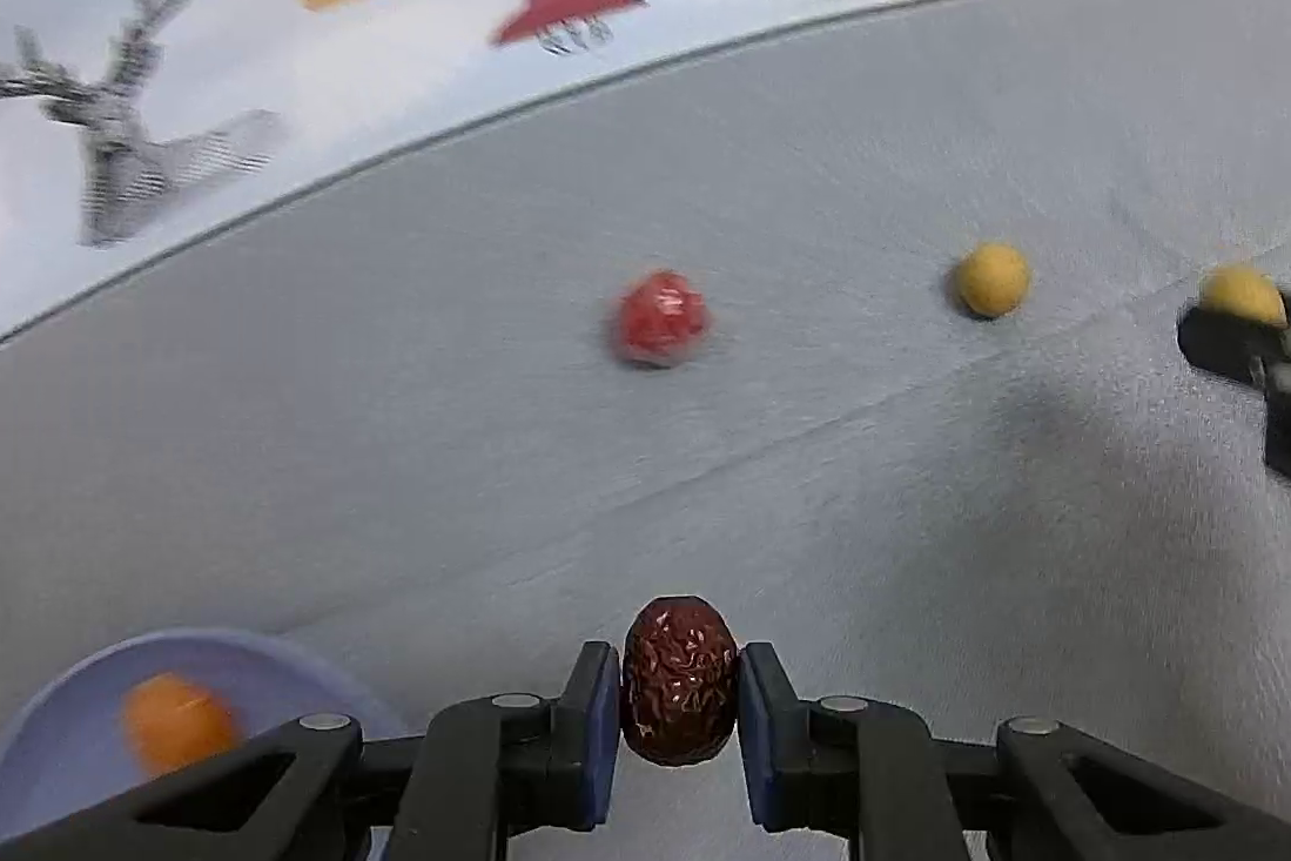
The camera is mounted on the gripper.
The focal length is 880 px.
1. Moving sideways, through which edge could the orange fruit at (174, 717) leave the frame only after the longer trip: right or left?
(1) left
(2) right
2
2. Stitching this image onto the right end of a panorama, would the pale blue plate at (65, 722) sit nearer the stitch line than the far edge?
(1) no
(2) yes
2
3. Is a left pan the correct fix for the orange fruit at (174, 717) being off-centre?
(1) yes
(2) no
1
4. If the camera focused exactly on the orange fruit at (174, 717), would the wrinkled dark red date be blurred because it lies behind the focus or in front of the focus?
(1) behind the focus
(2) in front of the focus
2
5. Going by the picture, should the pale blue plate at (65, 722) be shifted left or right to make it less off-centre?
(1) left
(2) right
2
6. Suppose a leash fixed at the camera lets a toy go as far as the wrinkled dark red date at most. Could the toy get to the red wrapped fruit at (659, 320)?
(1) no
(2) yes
1
